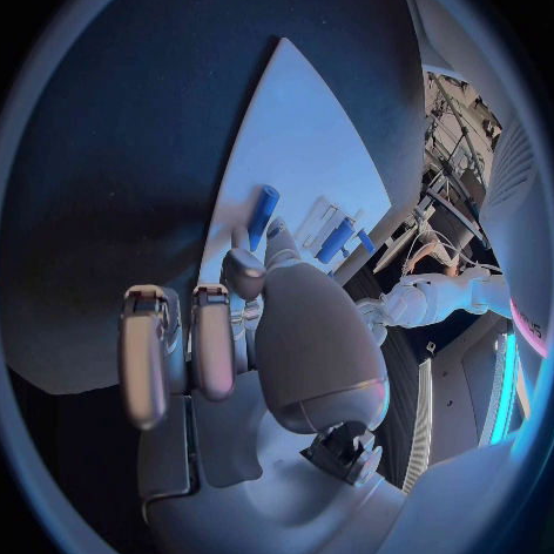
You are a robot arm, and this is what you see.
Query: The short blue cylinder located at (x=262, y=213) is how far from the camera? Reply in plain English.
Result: It's 0.118 metres away.
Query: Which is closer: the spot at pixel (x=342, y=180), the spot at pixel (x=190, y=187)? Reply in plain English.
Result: The spot at pixel (x=190, y=187), by the look of it.
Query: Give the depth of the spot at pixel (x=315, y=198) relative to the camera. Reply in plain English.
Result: It's 0.161 metres away.
